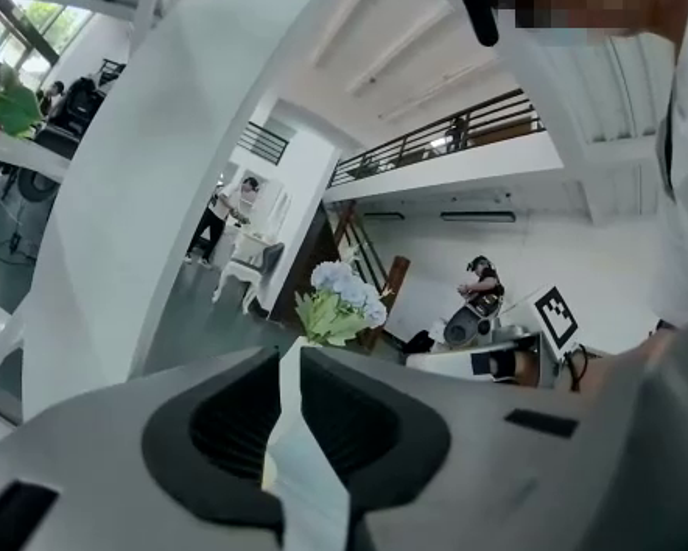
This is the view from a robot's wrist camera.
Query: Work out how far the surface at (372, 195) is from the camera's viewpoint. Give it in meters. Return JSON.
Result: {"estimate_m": 4.25}
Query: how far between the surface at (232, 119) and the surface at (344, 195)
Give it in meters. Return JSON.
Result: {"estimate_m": 5.02}
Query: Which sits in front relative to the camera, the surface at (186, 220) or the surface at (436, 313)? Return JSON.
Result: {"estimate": "surface at (186, 220)"}
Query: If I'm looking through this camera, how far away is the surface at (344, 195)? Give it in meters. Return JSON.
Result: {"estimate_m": 5.06}
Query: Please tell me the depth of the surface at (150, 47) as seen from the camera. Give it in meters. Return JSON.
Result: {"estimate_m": 0.18}
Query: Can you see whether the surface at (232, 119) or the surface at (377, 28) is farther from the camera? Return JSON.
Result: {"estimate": "surface at (377, 28)"}
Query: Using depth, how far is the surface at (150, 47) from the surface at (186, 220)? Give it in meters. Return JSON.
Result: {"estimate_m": 0.31}
